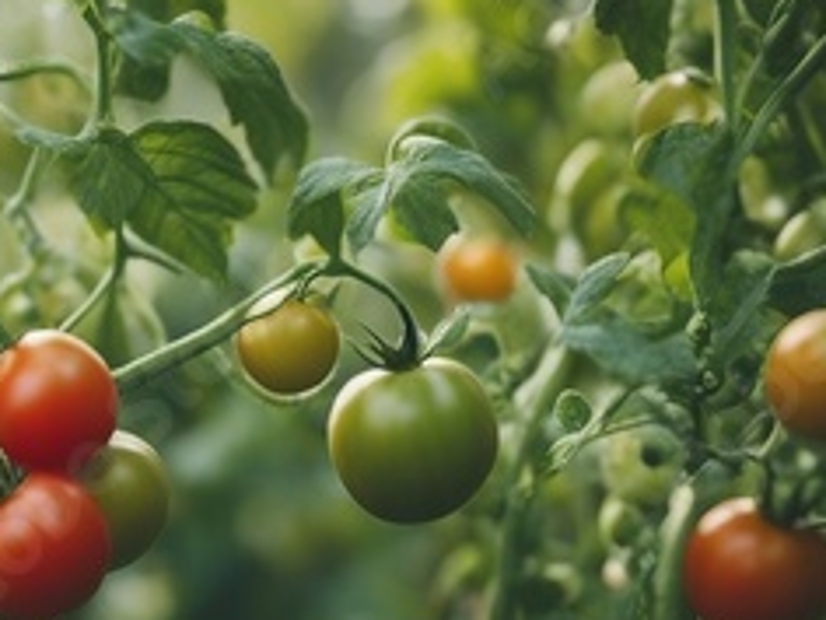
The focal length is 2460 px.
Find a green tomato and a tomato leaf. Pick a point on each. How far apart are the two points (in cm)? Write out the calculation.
Green tomato: at (414, 439), depth ~ 64.6 cm
Tomato leaf: at (162, 187), depth ~ 69.9 cm
Offset across the image ~ 9.8 cm
Depth offset = 69.9 - 64.6 = 5.3 cm
Total distance = sqrt(offset across the image**2 + depth offset**2) = sqrt(9.8**2 + 5.3**2) = 11.1 cm
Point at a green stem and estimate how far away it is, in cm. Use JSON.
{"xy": [502, 618], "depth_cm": 79.8}
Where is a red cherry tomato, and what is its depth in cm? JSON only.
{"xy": [36, 548], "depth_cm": 61.6}
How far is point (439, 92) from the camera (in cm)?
104.7
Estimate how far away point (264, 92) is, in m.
0.71
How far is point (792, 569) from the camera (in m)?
0.63
